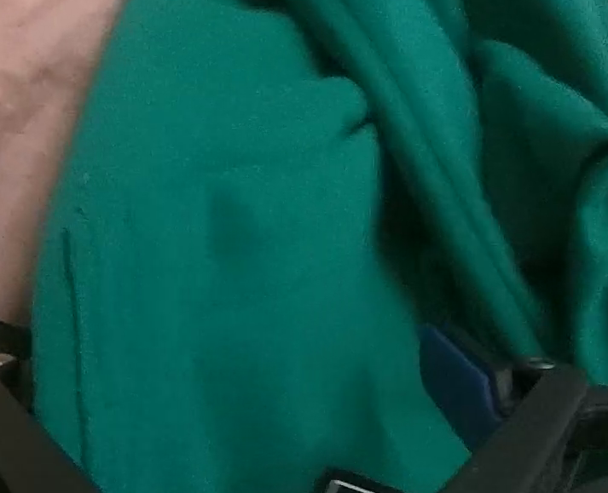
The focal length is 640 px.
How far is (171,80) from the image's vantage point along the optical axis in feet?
0.54

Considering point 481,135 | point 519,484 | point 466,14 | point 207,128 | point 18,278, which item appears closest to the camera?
point 519,484

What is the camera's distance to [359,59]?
0.625ft

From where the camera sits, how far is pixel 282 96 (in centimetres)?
18.0

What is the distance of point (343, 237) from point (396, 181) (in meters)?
0.03

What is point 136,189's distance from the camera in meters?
0.14

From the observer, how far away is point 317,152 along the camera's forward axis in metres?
0.18

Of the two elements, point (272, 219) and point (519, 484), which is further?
point (272, 219)

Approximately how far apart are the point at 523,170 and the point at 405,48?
0.06 metres

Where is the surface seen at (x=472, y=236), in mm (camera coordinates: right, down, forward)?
(52, -3, 192)

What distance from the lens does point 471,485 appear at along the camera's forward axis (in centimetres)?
6.9

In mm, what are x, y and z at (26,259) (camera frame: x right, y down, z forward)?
(-62, 4, 133)

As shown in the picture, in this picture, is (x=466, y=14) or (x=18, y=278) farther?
(x=466, y=14)

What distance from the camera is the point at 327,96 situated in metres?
0.18

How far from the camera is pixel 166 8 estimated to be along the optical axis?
173mm

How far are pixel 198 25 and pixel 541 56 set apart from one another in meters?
0.13

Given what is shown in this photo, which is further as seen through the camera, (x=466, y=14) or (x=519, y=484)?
(x=466, y=14)

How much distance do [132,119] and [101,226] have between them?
0.03 meters

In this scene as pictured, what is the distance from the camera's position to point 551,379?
3.84 inches

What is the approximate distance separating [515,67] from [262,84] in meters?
0.10

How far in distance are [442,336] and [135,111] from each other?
91mm

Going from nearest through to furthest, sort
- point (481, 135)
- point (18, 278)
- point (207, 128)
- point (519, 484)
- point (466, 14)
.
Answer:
point (519, 484) < point (18, 278) < point (207, 128) < point (481, 135) < point (466, 14)

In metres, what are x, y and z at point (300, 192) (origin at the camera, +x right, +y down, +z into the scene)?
(-0.001, -0.015, 0.170)
